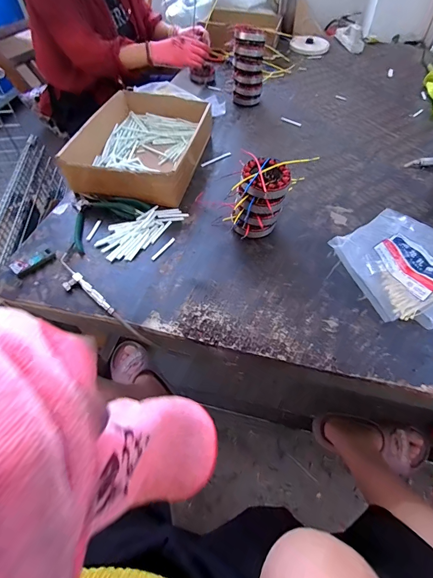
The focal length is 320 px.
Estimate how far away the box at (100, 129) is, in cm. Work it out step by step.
Edge pixels: (56, 155), (203, 155)
Actual span: about 33.9 cm
Apparent span = 203 - 56 = 147 px
Depth = focal length * actual span / apparent span = 320 * 33.9 / 147 = 73.8 cm
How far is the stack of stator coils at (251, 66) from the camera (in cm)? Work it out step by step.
Edge pixels: (249, 26), (245, 107)
Actual span: about 23.5 cm
Apparent span = sqrt((249 - 245)^2 + (107 - 26)^2) = 81 px
Depth = focal length * actual span / apparent span = 320 * 23.5 / 81 = 92.8 cm
